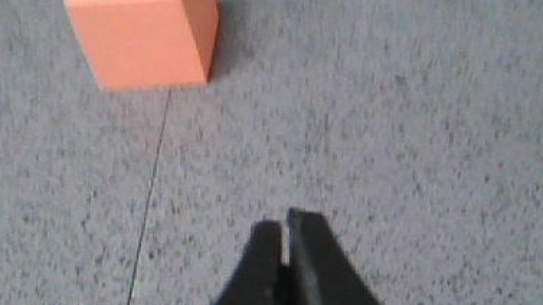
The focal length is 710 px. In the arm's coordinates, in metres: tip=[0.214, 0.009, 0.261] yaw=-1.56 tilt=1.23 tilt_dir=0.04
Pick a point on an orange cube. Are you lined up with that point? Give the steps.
Orange cube: at (143, 9)
Going straight down, the gripper lands: below the picture
Gap right in the picture ≈ -0.082 m
Gap up in the picture ≈ 0.222 m
Picture right, in the arm's axes = (cos(yaw), sin(yaw)) = (cos(-1.56), sin(-1.56)) = (0.011, -1.000)
Picture up, in the arm's axes = (-sin(yaw), cos(yaw)) = (1.000, 0.011)
Move = gap right * picture right + gap up * picture up = -0.082 * (0.011, -1.000) + 0.222 * (1.000, 0.011) = (0.221, 0.084) m
Target = tip + move = (0.214, 0.009) + (0.221, 0.084) = (0.435, 0.093) m
Distance to move = sqrt(0.221^2 + 0.084^2) = 0.236 m
Lined up (within 0.02 m)? 0.236 >= 0.02, so no
